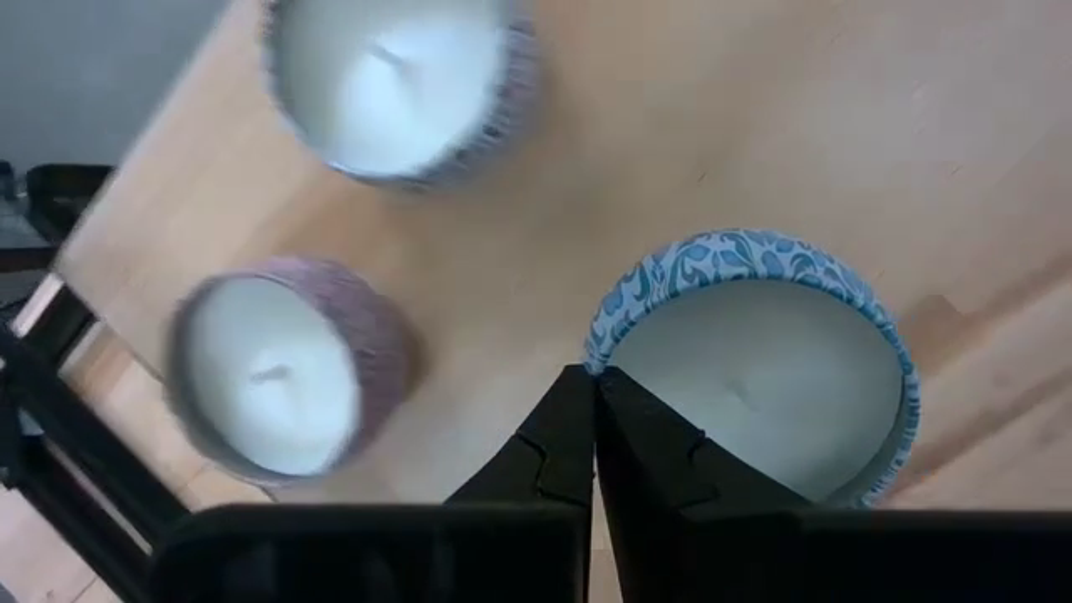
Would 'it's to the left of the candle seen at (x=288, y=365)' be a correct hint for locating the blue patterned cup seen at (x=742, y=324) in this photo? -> No.
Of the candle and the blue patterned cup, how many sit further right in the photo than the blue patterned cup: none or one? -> None.
